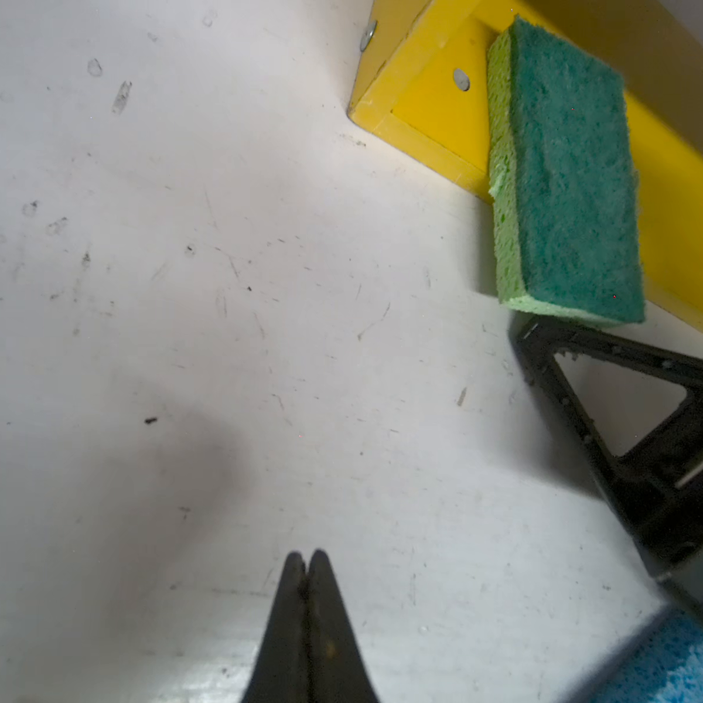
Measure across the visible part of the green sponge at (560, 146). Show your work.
Actual span: about 11.7 cm
Endpoints: (554, 36), (571, 316)
Span in pixels = sqrt((571 - 554)^2 + (316 - 36)^2) = 281 px
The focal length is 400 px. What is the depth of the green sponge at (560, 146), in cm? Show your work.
Depth = focal length * actual span / span in pixels = 400 * 11.7 / 281 = 16.7 cm
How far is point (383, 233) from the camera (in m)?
0.158
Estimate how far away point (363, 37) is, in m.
0.168
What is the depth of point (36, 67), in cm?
11.7
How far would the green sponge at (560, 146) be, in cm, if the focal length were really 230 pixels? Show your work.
Depth = focal length * actual span / span in pixels = 230 * 11.7 / 281 = 9.6 cm
